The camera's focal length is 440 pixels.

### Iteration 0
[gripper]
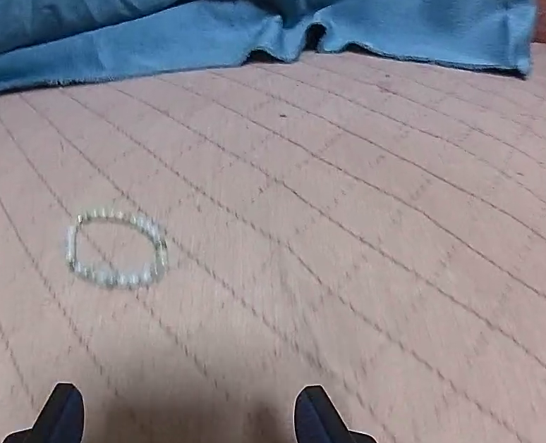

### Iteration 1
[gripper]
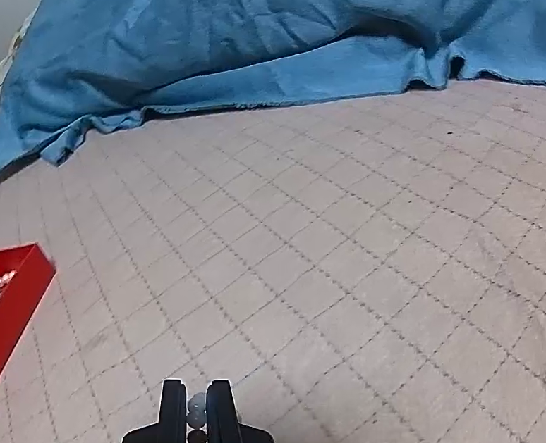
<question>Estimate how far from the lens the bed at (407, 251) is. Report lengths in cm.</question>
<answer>Roughly 27.6 cm.</answer>
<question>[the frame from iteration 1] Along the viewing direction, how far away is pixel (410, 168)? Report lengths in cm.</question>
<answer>Roughly 34.4 cm.</answer>
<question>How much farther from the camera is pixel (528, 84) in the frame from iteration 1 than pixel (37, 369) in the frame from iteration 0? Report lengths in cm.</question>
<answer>24.7 cm.</answer>
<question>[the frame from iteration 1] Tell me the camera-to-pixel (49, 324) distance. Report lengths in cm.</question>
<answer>Roughly 30.4 cm.</answer>
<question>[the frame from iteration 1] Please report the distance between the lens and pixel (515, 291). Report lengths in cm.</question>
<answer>Roughly 22.7 cm.</answer>
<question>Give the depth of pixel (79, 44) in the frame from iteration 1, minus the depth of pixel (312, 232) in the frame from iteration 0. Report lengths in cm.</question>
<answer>36.7 cm.</answer>
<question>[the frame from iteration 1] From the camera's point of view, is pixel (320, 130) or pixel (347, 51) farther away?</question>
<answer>Pixel (347, 51).</answer>
